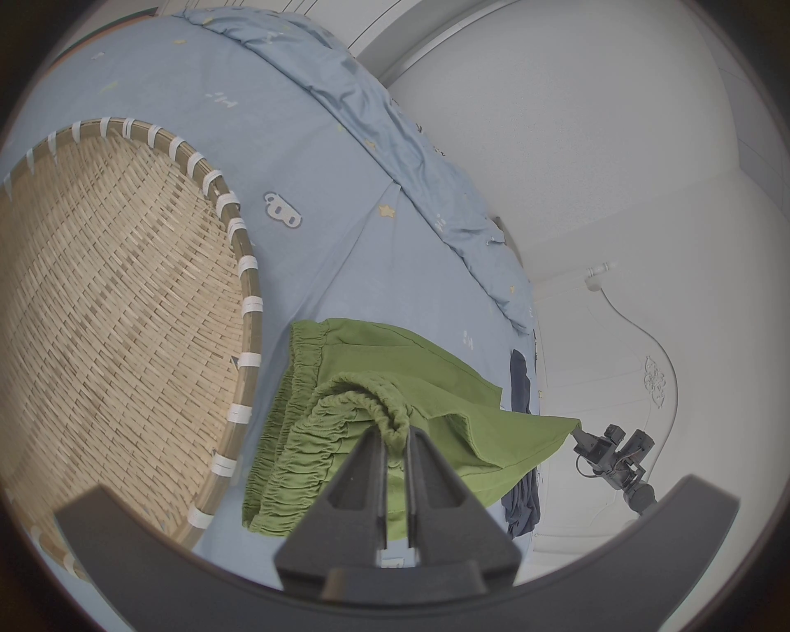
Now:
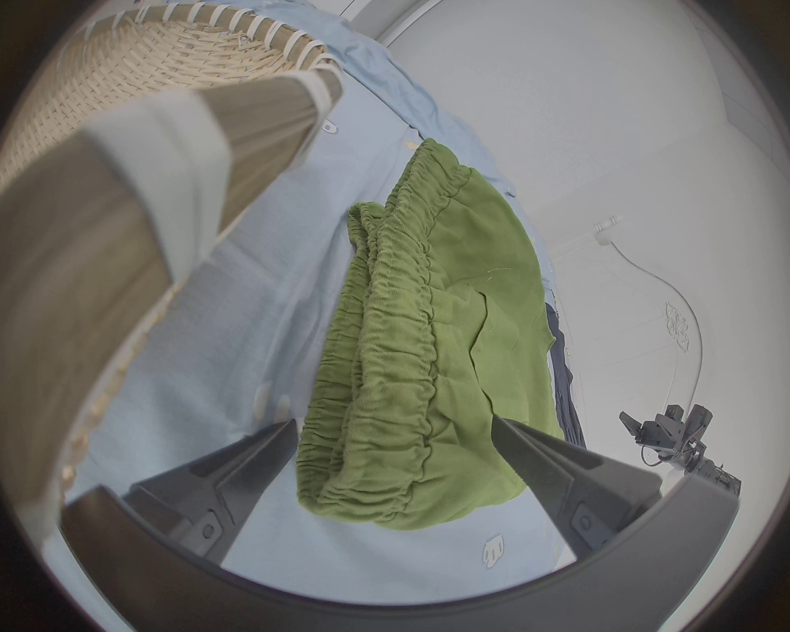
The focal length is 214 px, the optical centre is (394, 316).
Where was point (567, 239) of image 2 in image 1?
[557, 280]
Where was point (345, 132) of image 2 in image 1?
[309, 220]
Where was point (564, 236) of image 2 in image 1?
[555, 277]
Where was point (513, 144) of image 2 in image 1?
[516, 180]
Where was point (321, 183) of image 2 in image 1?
[274, 296]
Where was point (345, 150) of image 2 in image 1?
[304, 247]
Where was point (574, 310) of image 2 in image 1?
[553, 353]
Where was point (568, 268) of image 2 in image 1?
[554, 309]
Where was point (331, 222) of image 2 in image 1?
[277, 334]
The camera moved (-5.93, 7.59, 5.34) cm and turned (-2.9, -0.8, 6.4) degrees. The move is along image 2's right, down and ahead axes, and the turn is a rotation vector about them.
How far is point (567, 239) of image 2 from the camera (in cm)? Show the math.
Match in image 1: (557, 280)
Lens distortion: too large to triangulate
Depth by eye: about 103.7 cm
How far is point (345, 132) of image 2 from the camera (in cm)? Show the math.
Match in image 1: (309, 220)
Lens distortion: too large to triangulate
Depth by eye: about 17.4 cm
